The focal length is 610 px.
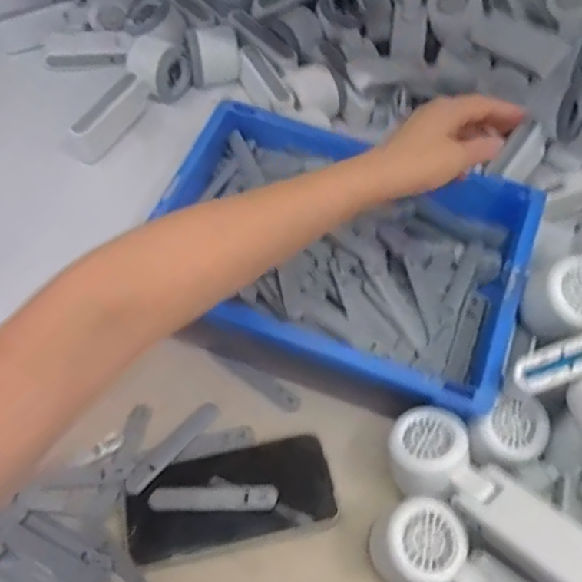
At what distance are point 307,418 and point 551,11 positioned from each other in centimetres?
53.6

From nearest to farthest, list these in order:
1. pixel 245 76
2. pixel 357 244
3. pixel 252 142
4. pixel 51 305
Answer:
pixel 51 305 < pixel 357 244 < pixel 252 142 < pixel 245 76

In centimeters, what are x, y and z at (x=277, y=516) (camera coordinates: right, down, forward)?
(-1.0, 17.0, 46.1)

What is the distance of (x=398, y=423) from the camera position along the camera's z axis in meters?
0.464

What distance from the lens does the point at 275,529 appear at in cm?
45.7

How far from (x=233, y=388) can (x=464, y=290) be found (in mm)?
214

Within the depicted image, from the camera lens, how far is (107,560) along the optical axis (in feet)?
1.470

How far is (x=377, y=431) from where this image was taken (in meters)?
0.513

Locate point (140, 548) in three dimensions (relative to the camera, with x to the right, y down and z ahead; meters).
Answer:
(-0.111, 0.191, 0.452)

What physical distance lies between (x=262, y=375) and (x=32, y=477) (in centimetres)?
19.6

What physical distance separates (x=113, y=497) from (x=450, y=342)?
0.292m

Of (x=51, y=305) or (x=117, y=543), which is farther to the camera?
(x=117, y=543)

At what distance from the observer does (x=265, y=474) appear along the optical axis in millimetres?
473

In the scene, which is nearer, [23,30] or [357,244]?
[357,244]

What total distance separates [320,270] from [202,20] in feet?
1.218

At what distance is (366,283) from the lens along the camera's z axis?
0.515 meters

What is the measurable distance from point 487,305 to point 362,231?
0.402 feet

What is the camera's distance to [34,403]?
0.984 feet

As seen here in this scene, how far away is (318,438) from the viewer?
507mm

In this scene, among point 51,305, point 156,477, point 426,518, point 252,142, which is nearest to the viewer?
point 51,305

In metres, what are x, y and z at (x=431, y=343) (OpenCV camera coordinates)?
(0.114, 0.043, 0.494)

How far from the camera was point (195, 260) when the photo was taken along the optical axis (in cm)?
36.2
